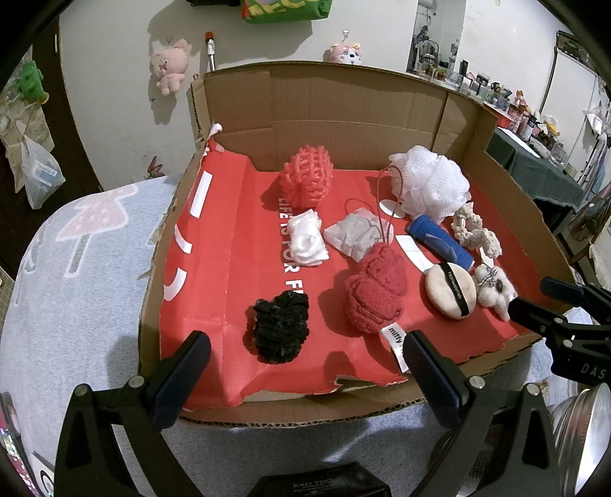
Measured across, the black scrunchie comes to 0.034 meters.
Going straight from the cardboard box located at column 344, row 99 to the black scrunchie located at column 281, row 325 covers 0.233 meters.
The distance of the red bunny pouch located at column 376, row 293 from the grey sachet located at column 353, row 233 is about 0.071 meters.
